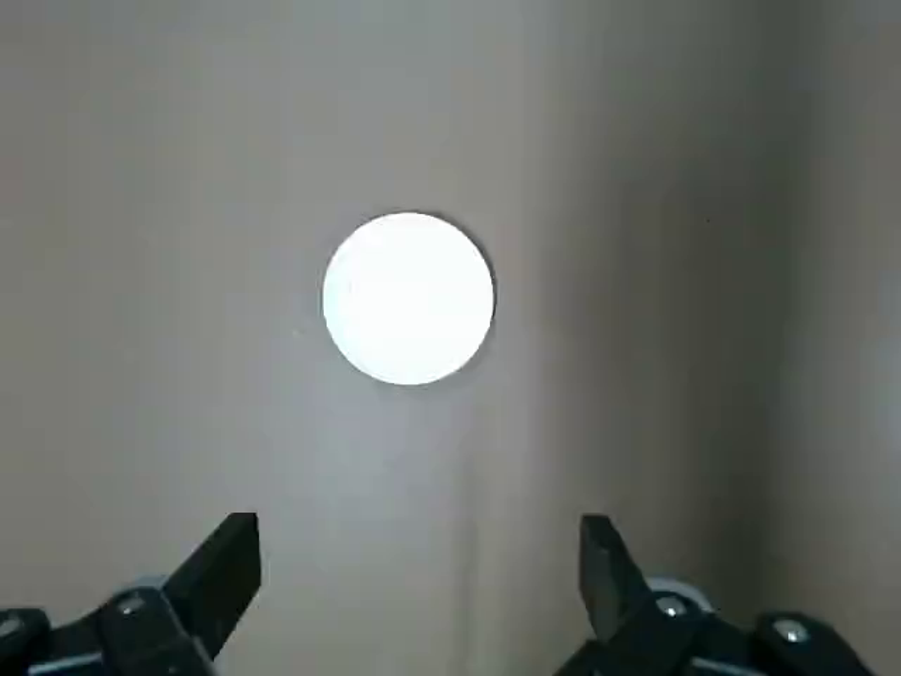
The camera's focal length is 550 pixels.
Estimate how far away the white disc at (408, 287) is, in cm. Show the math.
Actual span ≈ 18.6 cm
Endpoints: (408, 213), (408, 383)
Span in the image = 383 - 213 = 170 px
Distance from the camera = focal length * actual span / span in the image = 550 * 18.6 / 170 = 60.2 cm
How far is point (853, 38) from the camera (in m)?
0.566
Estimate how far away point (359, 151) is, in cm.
59.5
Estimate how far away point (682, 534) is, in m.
0.618
